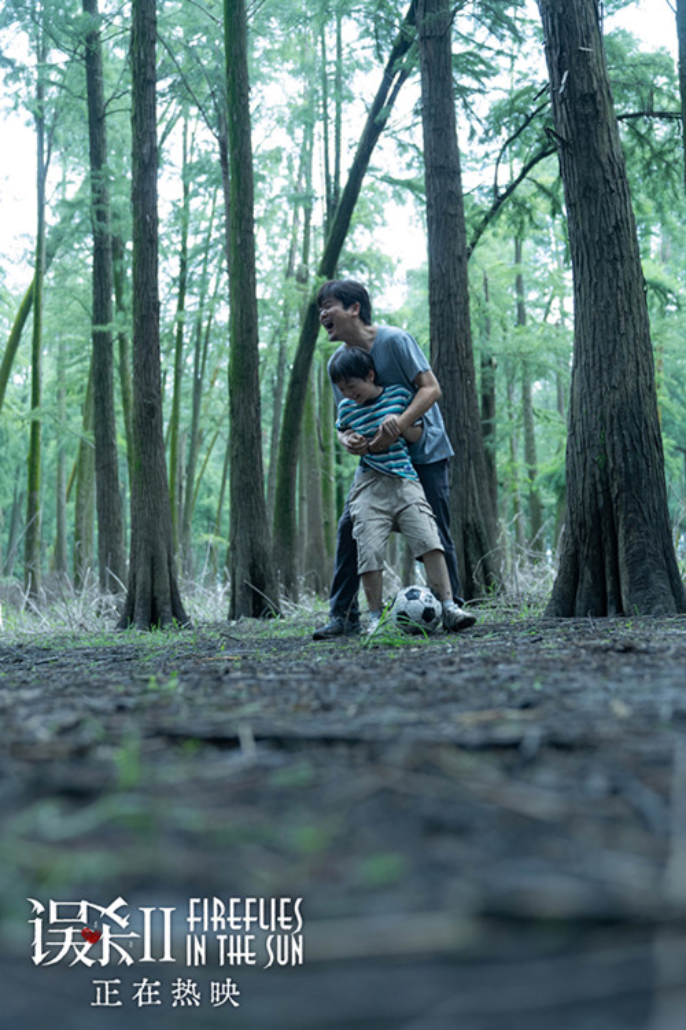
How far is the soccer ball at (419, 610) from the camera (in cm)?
476.6
